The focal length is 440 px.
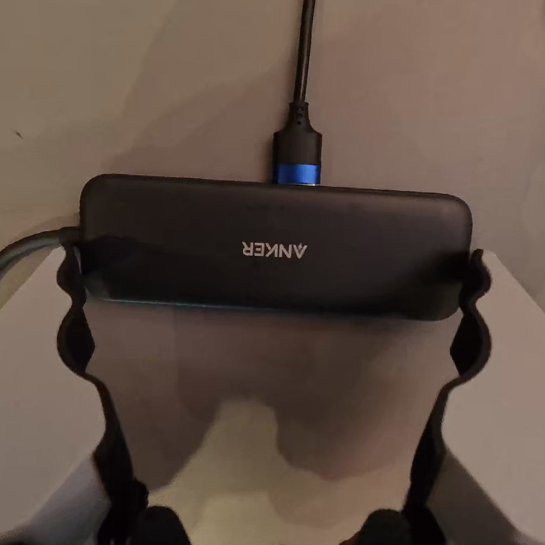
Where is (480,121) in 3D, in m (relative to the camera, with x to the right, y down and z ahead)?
(0.066, -0.047, 0.141)

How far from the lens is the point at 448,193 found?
0.473ft

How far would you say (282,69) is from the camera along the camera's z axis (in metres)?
0.14

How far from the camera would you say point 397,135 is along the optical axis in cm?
14.2

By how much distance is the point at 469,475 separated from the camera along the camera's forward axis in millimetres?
65

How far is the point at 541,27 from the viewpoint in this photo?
137 mm

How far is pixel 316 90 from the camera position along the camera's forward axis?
0.14 metres

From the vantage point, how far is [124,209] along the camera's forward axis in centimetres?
13.1

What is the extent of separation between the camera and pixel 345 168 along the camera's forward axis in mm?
143

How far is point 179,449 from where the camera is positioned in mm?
157
